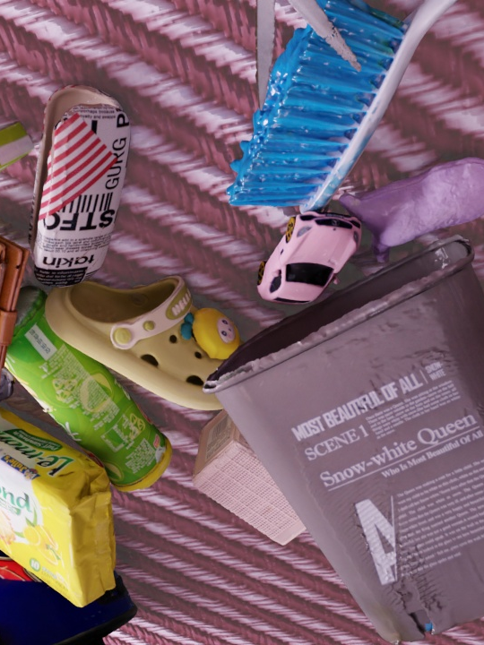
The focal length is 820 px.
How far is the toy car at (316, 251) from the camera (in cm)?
63.6
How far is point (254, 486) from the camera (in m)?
0.729
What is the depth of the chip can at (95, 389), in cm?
75.9
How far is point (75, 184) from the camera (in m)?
0.606
